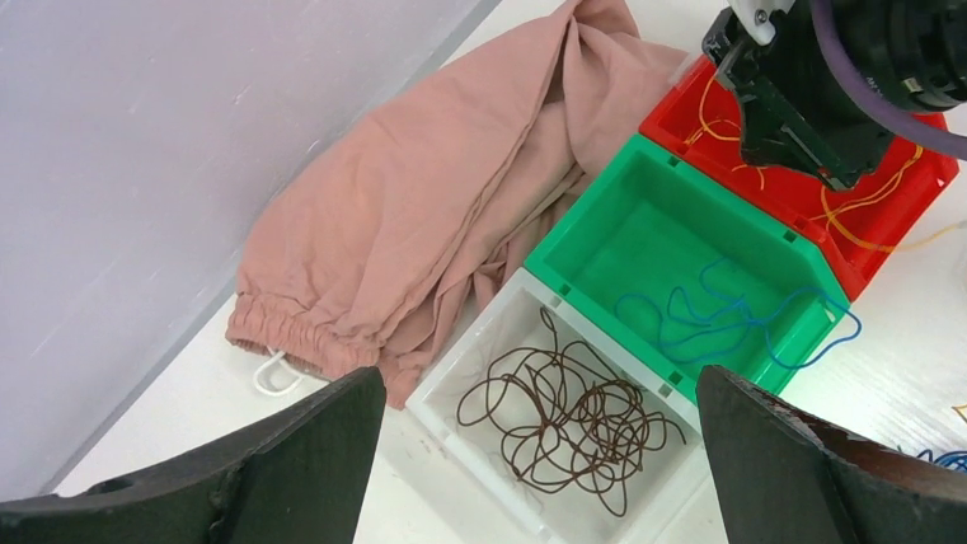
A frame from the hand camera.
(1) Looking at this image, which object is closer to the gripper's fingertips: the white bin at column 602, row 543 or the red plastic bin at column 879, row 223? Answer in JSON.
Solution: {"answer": "white bin"}
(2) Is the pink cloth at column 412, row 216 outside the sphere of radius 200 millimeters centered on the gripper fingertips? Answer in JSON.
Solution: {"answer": true}
